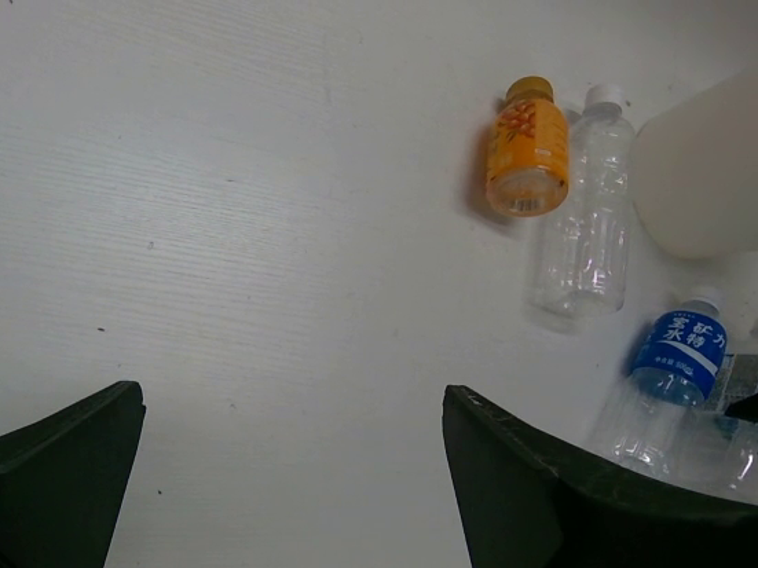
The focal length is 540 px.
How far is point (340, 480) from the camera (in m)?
0.41
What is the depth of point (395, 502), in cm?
42.3
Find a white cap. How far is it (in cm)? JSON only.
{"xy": [601, 92], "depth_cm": 48.2}
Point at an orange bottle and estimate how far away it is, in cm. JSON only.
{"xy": [528, 158], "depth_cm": 41.0}
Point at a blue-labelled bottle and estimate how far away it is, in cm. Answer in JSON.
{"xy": [674, 367], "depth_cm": 48.0}
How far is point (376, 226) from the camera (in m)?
0.43
